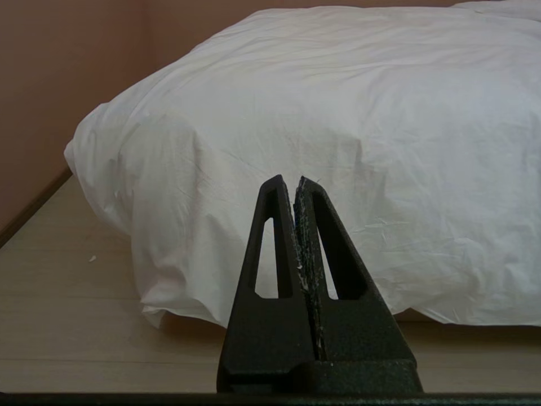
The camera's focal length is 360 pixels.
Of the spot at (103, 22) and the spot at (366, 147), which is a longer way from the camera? The spot at (103, 22) is farther.
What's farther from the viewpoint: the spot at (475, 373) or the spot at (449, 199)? The spot at (475, 373) is further.
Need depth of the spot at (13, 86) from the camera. The camera is 1.240 m from the spot at (13, 86).
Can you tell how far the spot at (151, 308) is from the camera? Maybe 0.673 m.
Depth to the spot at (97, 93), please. Roughly 1.842 m.
